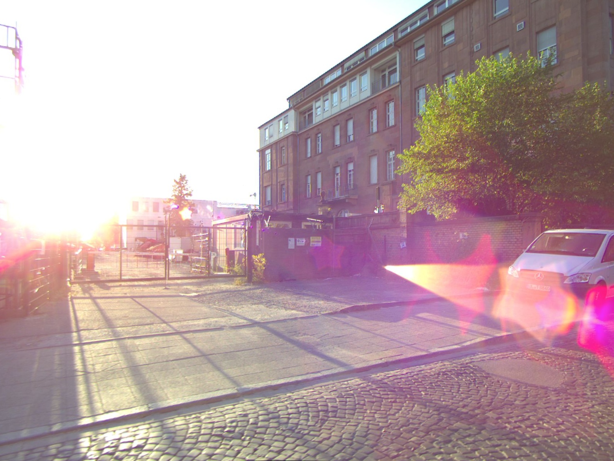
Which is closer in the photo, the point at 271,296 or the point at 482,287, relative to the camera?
the point at 271,296

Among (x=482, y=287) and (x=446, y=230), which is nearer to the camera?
(x=482, y=287)

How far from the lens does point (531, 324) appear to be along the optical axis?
7.70 meters

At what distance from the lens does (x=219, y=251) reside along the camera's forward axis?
21.0m

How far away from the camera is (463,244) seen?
13.2 metres

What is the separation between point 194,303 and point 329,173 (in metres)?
31.9

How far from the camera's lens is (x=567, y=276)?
8.96 metres

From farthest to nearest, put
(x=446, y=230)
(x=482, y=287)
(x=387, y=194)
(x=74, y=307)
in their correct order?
(x=387, y=194), (x=446, y=230), (x=482, y=287), (x=74, y=307)

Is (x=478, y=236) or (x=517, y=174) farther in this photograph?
(x=517, y=174)

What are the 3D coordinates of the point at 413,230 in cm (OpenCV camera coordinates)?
(450, 2, 1636)

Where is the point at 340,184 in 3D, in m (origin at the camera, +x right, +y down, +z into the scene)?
(3.36, -4.48, 38.58)

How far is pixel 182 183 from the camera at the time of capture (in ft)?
209

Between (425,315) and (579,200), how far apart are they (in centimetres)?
707

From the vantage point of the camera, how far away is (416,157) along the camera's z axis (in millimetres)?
15078

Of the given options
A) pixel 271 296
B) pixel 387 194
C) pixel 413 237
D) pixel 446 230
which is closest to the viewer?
pixel 271 296

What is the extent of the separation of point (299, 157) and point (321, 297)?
3624 cm

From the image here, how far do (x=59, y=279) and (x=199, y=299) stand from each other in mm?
4556

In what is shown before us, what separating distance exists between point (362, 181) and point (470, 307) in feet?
90.0

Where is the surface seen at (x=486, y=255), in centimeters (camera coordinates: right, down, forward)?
(622, 84, 1352)

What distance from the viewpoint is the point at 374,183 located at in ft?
113

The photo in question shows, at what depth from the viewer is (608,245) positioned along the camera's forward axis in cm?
974

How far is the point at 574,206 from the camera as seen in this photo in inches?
531

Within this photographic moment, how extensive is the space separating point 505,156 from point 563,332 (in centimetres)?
690
